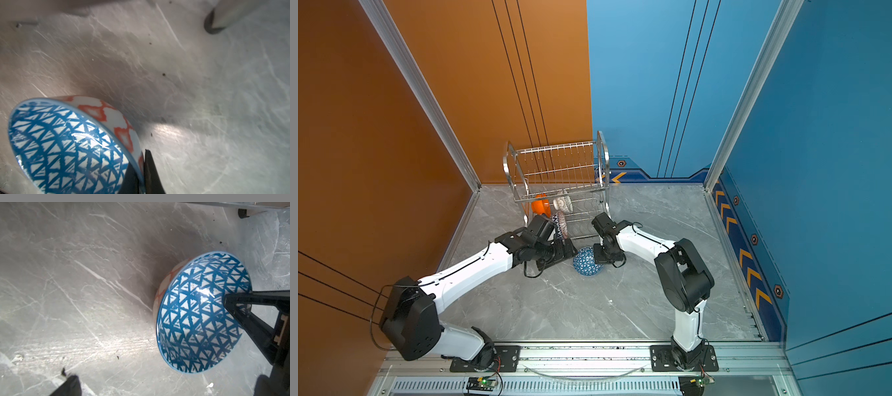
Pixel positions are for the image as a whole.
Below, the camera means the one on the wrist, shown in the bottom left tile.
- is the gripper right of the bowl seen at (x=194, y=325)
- no
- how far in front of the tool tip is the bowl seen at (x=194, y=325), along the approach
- Roughly 4.4 inches ahead of the tips.
